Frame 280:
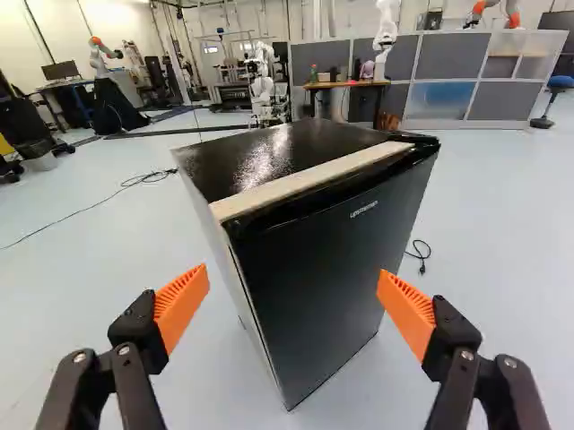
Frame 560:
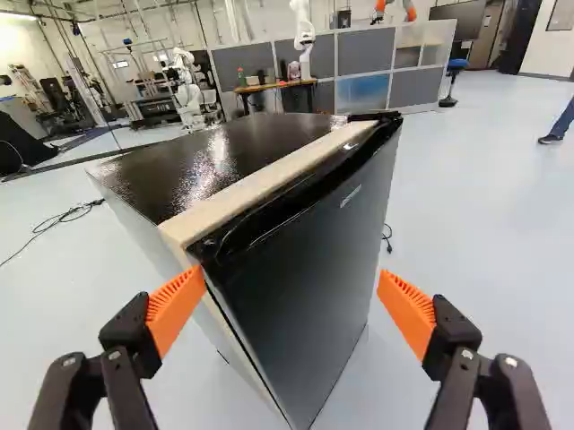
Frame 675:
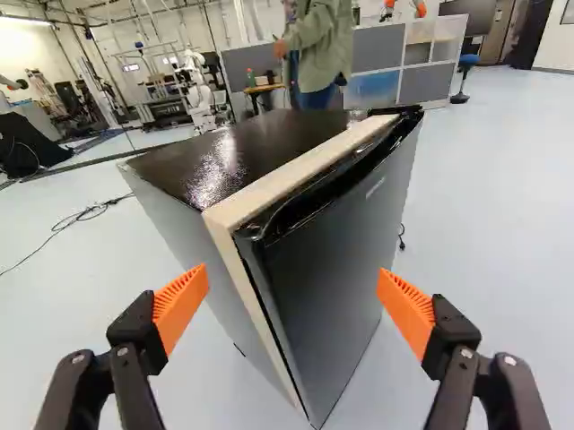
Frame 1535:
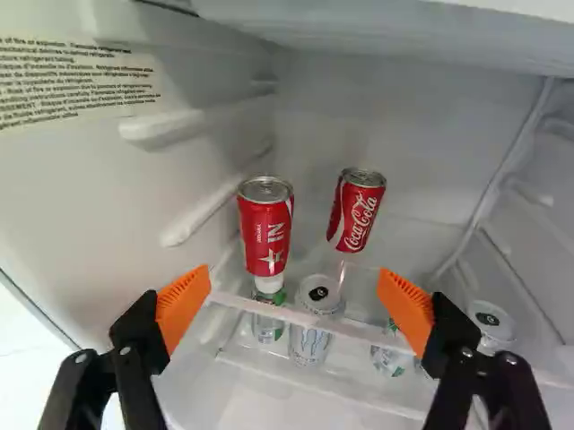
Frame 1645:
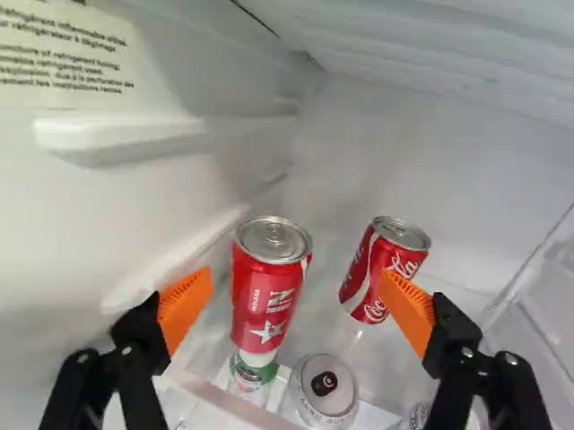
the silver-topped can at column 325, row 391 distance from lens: 0.2 metres
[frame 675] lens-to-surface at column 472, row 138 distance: 2.3 metres
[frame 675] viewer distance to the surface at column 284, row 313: 0.3 metres
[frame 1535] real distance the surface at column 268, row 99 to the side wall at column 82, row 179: 0.3 metres
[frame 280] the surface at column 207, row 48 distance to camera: 5.9 metres
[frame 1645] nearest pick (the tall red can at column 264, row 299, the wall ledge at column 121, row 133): the wall ledge
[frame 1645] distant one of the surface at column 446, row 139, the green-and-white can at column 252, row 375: the surface at column 446, row 139
